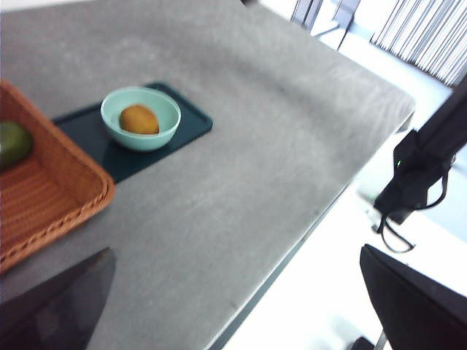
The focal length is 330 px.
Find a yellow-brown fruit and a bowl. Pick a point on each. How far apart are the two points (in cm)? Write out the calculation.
Yellow-brown fruit: at (139, 119), depth ~ 53.1 cm
Bowl: at (147, 142), depth ~ 51.9 cm
Gap in the image plane ~ 4.1 cm
Depth gap = 53.1 - 51.9 = 1.2 cm
Total distance = sqrt(gap in the image plane**2 + depth gap**2) = sqrt(4.1**2 + 1.2**2) = 4.3 cm
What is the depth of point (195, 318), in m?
0.39
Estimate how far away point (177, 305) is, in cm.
39.6
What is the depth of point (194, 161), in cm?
56.4
